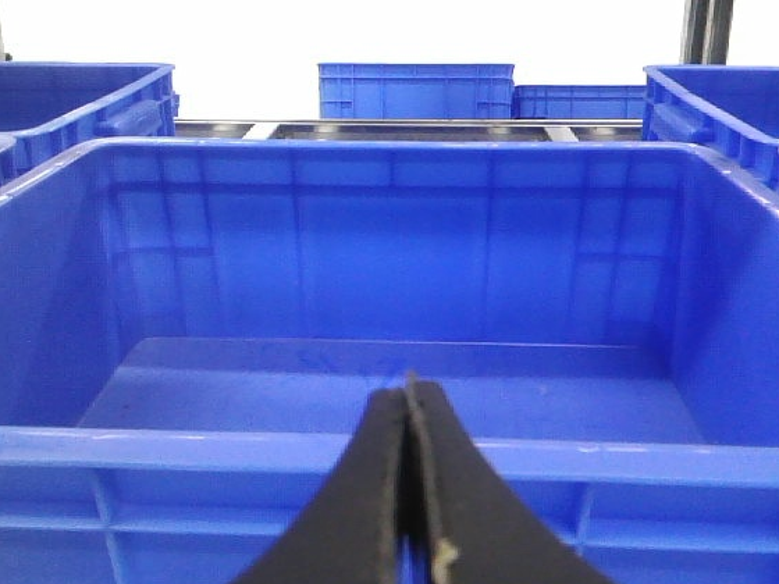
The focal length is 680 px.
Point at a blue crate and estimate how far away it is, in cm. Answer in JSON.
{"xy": [356, 91], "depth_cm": 151.6}
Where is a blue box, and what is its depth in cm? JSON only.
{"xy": [182, 313], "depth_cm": 53.0}
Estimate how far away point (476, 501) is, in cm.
7.8
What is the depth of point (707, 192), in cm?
44.2
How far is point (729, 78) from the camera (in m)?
0.766
